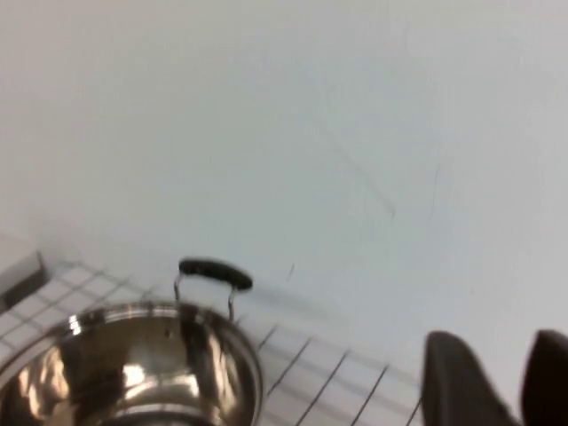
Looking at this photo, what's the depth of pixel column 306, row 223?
about 573 millimeters
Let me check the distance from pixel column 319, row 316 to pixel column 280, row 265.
about 77 millimeters
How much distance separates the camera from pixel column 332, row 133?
about 503 millimeters
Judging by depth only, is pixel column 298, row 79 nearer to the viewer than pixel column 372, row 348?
yes
